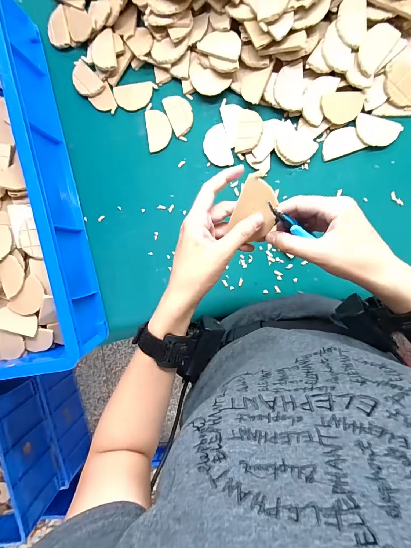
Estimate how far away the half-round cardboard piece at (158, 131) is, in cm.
49.0
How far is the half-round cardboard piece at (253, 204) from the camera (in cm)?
27.9
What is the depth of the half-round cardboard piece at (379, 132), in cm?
44.4
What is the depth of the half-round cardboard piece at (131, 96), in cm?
49.3
